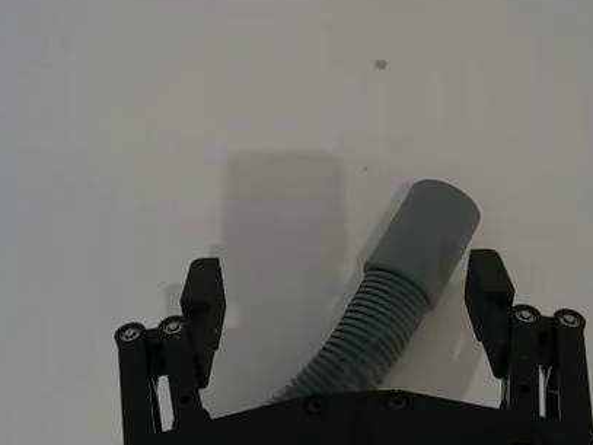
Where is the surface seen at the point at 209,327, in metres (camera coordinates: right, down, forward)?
(-0.024, 0.029, 0.159)

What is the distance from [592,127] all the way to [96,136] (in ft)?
0.702

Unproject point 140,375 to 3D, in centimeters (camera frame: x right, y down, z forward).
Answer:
(-3.8, 3.8, 14.4)

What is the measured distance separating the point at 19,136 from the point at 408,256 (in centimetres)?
18.4

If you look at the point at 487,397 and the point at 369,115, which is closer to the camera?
the point at 487,397

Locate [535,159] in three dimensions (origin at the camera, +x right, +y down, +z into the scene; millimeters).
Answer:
(97, -26, 228)

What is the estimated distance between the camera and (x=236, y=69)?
0.267 metres

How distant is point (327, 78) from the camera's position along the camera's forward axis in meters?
0.259

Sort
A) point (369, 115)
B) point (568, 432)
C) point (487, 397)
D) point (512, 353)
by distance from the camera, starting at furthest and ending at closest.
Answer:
point (369, 115) → point (487, 397) → point (512, 353) → point (568, 432)

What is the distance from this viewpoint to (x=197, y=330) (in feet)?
0.520

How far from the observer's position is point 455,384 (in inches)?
7.78

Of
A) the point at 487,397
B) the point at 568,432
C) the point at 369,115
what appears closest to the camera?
the point at 568,432

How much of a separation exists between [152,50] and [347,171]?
0.120m

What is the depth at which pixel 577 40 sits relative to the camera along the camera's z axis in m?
0.255

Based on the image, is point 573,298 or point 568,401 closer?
point 568,401

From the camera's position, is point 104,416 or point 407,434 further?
point 104,416

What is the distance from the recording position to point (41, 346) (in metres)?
0.215

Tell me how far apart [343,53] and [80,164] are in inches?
5.04

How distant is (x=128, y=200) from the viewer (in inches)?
9.44

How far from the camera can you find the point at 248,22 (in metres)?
0.282

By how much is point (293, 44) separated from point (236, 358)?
0.150 m

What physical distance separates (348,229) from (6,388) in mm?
136

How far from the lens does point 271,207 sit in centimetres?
23.1
